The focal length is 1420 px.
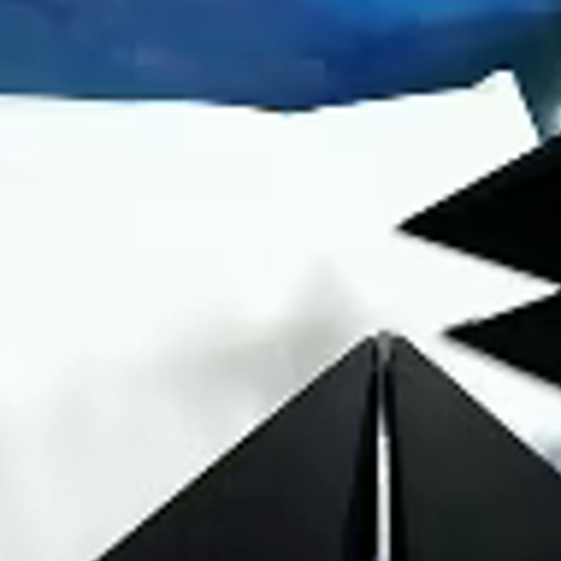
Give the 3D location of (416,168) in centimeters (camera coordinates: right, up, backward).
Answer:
(5.7, 4.7, -59.3)

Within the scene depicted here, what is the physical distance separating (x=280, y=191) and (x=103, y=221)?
77 millimetres

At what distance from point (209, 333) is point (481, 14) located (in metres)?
0.217

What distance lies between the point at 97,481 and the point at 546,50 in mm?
305

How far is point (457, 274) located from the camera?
1.920 ft

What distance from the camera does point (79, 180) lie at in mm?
519

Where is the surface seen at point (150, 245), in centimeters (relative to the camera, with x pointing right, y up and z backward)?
(-4.8, 1.3, -52.6)

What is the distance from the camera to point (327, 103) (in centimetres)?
59.0

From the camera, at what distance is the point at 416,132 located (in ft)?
1.965

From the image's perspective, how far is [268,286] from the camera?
0.545 m

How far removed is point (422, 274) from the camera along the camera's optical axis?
577 mm

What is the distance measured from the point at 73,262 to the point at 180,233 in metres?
0.045

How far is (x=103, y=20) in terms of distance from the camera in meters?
0.546

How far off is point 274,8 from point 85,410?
0.628ft

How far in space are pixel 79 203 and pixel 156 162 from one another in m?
0.037

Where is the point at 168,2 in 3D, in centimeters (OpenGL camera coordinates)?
(-4.5, 11.0, -56.1)

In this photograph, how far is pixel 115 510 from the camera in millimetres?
497

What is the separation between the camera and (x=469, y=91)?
0.619 metres
